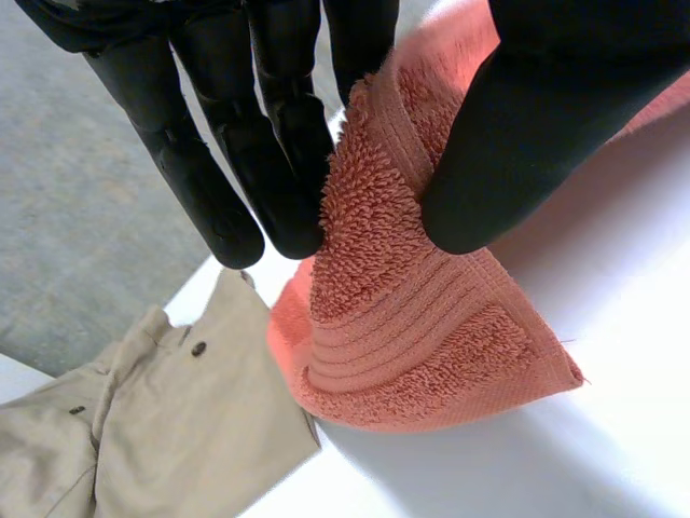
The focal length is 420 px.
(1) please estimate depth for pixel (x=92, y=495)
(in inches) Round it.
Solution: Roughly 12 inches.
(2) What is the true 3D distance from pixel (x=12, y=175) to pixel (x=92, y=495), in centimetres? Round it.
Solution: approx 40 centimetres
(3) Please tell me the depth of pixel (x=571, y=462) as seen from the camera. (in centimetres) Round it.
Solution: 19 centimetres from the camera.
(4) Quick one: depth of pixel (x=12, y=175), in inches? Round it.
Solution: It's 20 inches away.
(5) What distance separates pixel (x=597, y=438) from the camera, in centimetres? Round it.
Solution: About 19 centimetres from the camera.
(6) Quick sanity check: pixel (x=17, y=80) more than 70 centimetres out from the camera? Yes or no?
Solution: no
